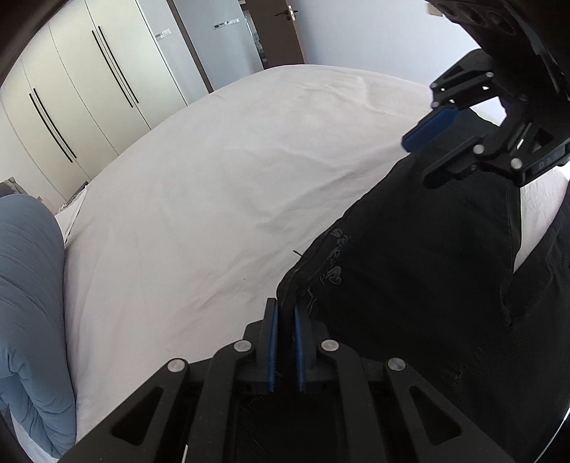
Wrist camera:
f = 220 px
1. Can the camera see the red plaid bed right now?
No.
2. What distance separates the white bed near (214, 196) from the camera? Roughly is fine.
341 millimeters.
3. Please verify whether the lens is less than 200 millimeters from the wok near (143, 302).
Not found.
